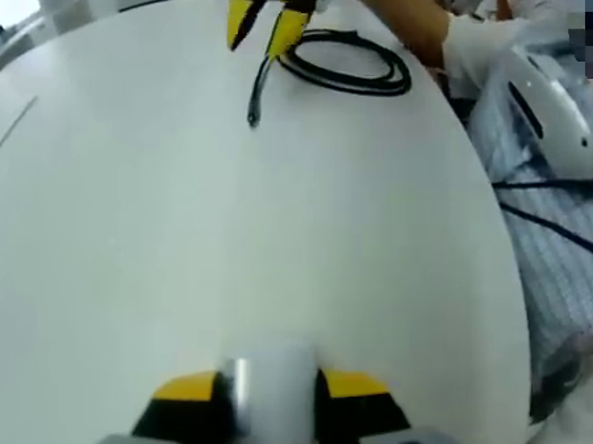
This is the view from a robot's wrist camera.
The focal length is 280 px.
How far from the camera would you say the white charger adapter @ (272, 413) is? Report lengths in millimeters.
80

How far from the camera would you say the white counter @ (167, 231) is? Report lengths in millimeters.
154

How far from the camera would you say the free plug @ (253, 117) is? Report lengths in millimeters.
209

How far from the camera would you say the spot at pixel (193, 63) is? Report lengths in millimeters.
266

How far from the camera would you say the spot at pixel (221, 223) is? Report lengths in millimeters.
160

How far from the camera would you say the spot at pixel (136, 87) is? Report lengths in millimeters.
242

